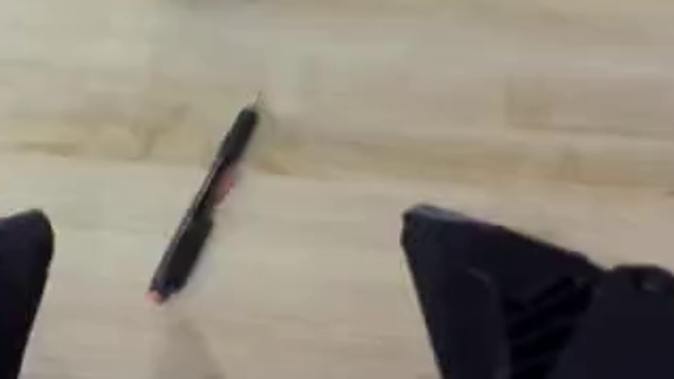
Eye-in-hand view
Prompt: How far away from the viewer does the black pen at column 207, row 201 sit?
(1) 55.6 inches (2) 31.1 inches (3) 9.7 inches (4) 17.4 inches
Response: 4

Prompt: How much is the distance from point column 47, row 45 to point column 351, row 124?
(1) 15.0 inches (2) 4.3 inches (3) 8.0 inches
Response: 3

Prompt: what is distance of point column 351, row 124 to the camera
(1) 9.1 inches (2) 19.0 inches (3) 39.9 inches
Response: 2

